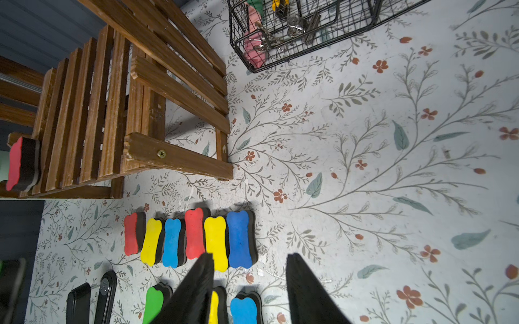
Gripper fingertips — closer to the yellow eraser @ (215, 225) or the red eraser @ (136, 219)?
the yellow eraser

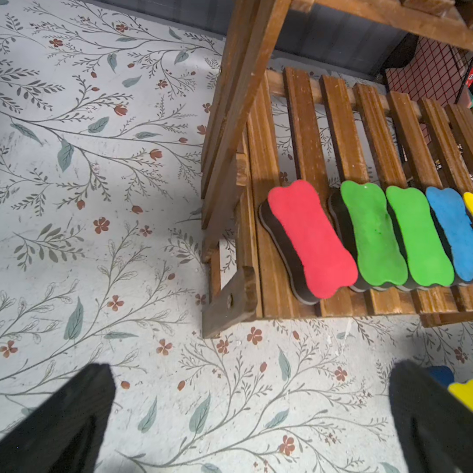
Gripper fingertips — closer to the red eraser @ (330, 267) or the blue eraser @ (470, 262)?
the red eraser

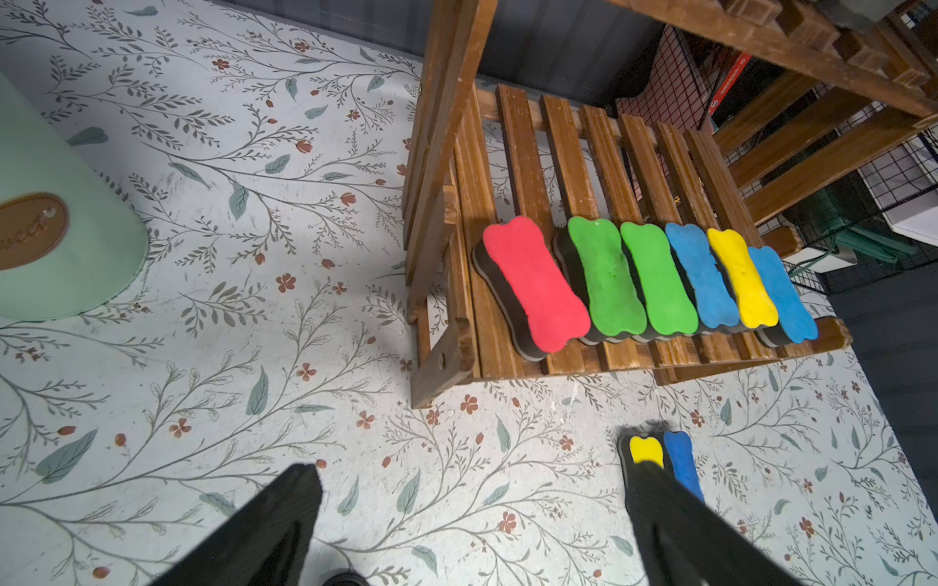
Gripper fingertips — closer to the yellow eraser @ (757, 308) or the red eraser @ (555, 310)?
the red eraser

